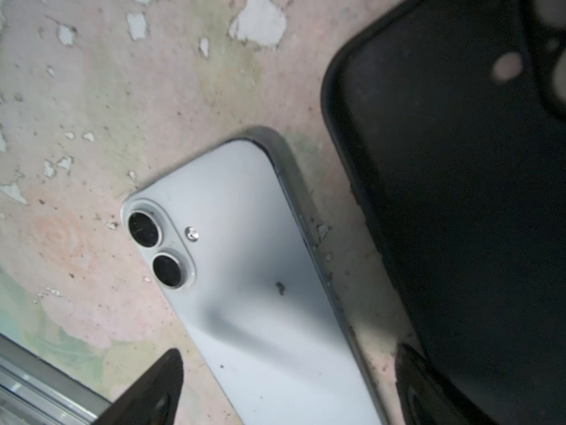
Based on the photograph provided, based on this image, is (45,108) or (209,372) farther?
(209,372)

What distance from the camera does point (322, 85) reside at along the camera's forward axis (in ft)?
0.237

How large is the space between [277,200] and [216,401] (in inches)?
4.80

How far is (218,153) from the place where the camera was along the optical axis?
0.081 m

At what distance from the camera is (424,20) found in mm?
62

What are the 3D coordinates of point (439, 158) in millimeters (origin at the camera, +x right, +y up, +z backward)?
(45, 14, -70)

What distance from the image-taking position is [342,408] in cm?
10.5

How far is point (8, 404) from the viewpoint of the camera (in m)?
0.202

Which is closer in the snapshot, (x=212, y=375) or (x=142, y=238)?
(x=142, y=238)

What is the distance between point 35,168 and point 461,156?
0.555 feet

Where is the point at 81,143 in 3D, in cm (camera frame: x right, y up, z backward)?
(-8.3, 2.6, -10.0)

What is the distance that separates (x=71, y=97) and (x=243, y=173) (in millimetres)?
76

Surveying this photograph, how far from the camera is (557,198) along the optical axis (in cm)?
6.5

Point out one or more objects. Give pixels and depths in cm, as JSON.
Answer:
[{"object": "phone case", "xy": [490, 220], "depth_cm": 7.0}]

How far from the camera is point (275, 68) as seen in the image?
0.244 feet

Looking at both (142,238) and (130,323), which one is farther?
(130,323)

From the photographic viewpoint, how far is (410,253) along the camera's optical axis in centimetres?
7.9

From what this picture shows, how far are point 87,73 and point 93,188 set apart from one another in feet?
0.140
